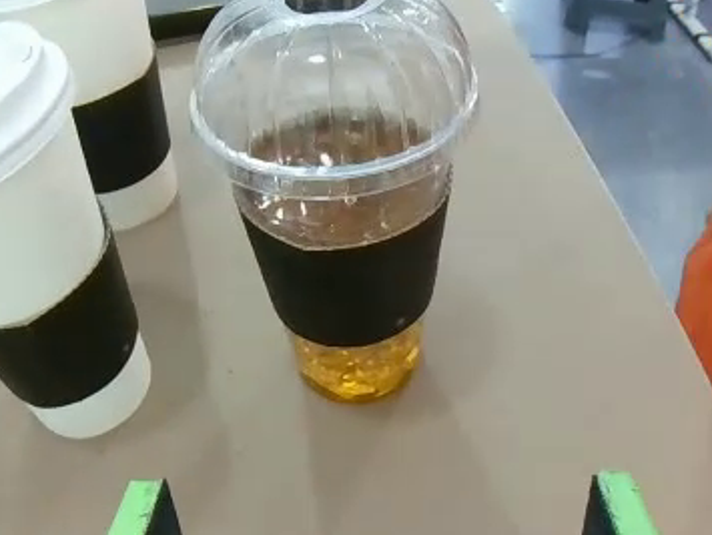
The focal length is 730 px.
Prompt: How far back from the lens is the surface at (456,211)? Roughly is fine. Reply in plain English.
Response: 39 cm, roughly.

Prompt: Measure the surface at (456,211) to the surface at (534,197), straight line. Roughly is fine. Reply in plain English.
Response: The distance is about 5 cm.

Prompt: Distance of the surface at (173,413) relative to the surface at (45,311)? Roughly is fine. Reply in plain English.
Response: The distance is about 9 cm.

